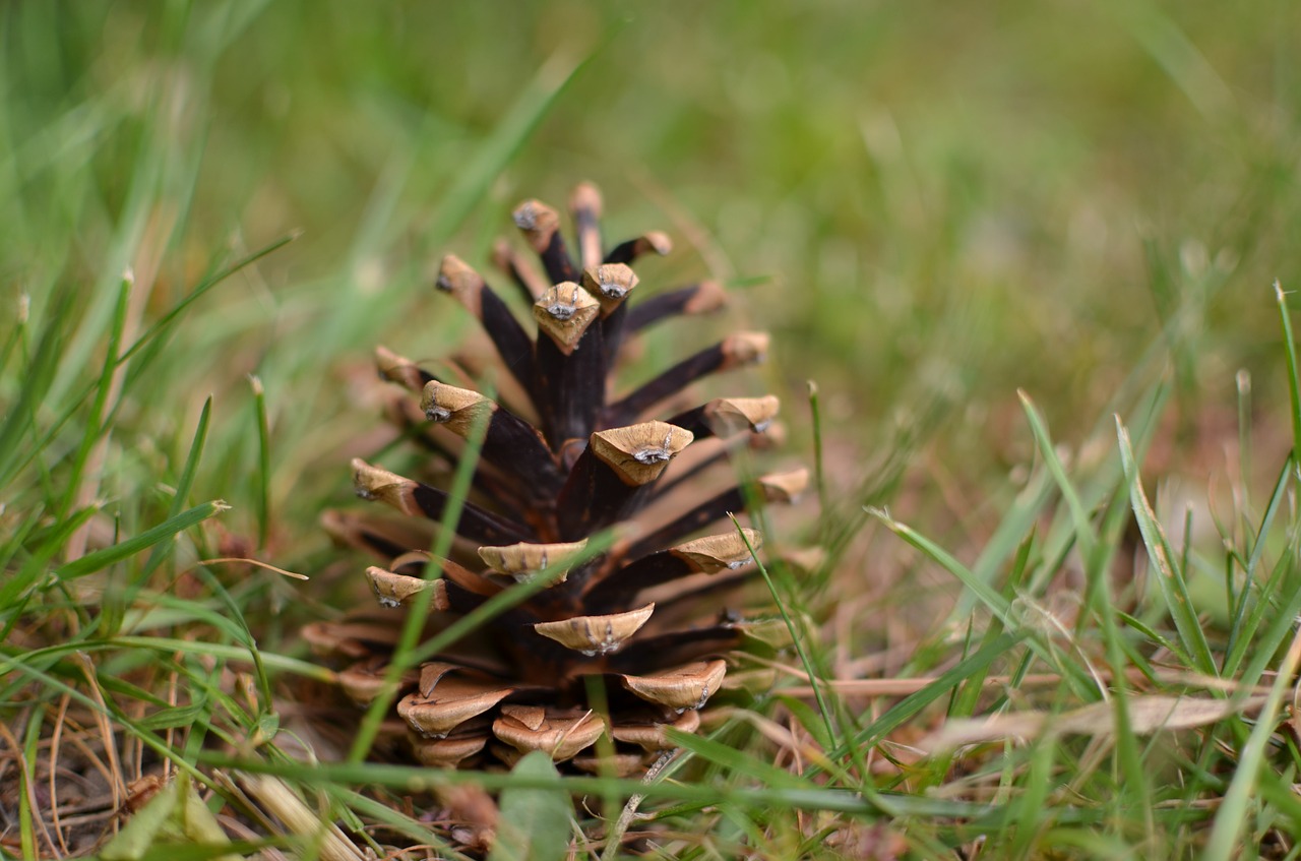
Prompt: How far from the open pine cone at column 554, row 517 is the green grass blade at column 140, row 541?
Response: about 1.5 in

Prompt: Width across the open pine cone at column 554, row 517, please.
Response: about 2.1 in

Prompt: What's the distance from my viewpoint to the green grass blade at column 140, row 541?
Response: about 4.4 in

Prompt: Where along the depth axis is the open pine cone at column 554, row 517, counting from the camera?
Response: about 4.9 in

